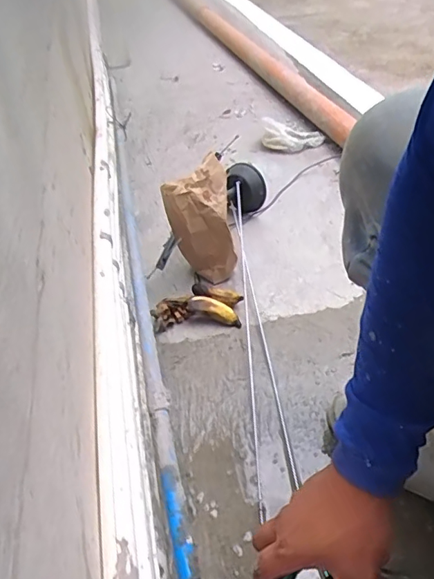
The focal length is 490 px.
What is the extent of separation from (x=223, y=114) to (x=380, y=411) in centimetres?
143.7

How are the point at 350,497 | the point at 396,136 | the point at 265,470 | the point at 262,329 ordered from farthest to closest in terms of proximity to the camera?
the point at 262,329 > the point at 265,470 > the point at 396,136 > the point at 350,497

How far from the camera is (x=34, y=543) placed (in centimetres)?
24.2

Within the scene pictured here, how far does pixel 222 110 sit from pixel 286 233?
745 millimetres

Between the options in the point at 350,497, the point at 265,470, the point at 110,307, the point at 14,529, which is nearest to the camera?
the point at 14,529

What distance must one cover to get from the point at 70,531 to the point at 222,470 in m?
0.414

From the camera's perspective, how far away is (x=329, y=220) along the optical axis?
45.13 inches

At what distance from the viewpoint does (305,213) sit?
1.190 m

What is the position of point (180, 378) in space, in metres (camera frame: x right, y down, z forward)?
(-0.061, 0.146, 0.825)

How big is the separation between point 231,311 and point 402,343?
0.547 m

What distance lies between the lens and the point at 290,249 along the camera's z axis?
1.086 m

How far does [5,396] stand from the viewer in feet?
0.771

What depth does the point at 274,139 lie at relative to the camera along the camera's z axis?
143.0 centimetres

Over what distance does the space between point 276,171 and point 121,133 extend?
433 millimetres

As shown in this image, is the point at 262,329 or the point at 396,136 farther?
the point at 262,329

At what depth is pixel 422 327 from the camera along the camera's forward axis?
354 millimetres

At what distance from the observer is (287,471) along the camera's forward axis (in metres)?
0.683

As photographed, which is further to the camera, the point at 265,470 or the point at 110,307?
the point at 265,470

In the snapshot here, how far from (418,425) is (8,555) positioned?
0.290 meters

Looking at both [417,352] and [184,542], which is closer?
[417,352]

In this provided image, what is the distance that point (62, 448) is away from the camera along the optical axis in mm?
333

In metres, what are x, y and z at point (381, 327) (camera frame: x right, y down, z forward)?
(0.126, 0.029, 0.376)

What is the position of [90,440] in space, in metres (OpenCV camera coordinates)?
(-0.105, 0.125, 0.418)
